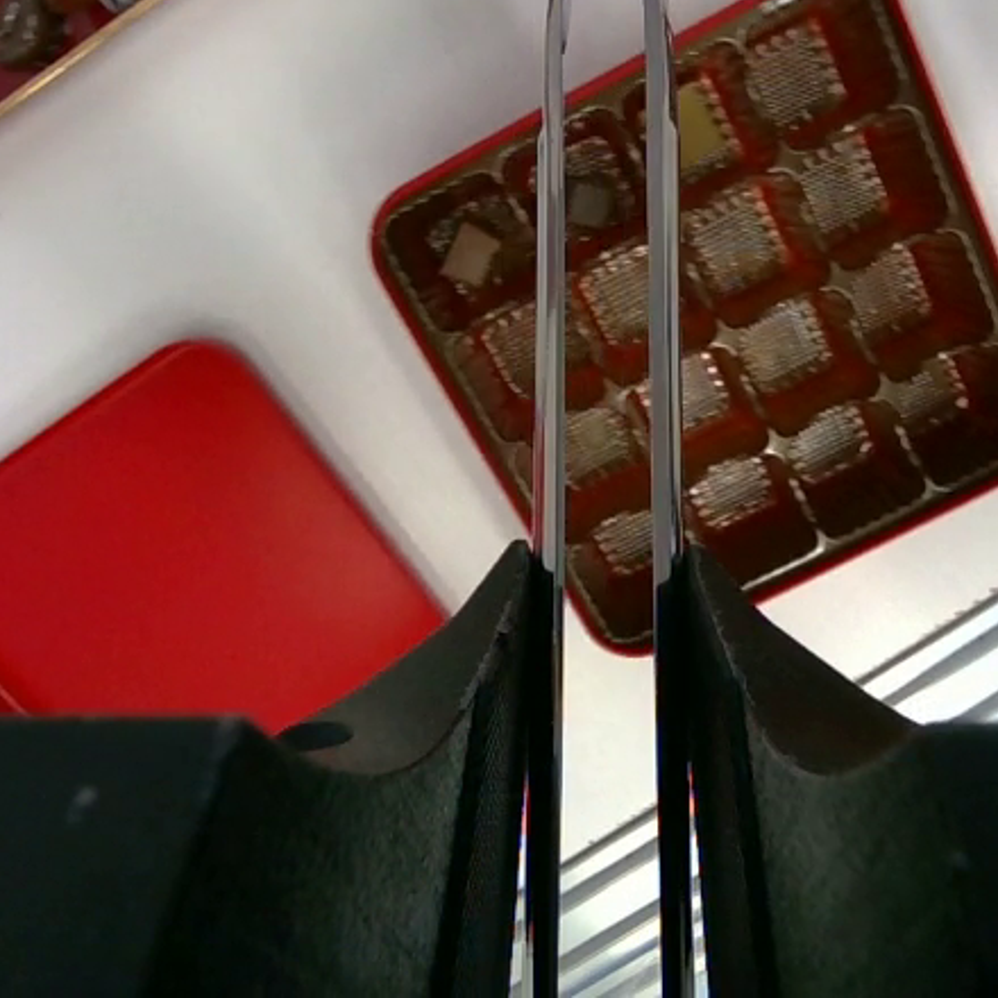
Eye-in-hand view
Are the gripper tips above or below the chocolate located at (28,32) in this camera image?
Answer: The gripper tips appear below the chocolate located at (28,32) in the camera image.
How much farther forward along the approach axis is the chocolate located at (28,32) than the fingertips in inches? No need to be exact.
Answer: Around 9 inches forward.
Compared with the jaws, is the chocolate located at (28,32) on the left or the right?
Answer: That's left.
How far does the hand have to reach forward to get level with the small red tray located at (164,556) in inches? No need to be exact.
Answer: About 5 inches.
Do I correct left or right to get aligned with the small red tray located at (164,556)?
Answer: I'd say left.
